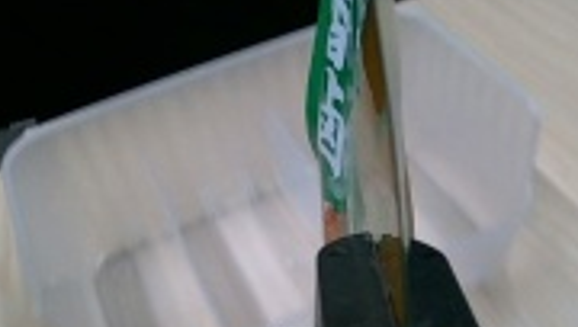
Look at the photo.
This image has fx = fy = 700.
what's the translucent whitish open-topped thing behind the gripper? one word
Bin
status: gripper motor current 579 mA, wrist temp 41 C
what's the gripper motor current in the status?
The gripper motor current is 579 mA.
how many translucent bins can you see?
Just one
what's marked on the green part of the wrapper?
It has large white lettering running along it.
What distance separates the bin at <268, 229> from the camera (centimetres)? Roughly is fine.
41 centimeters
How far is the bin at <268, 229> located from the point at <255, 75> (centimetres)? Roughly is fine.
9 centimeters
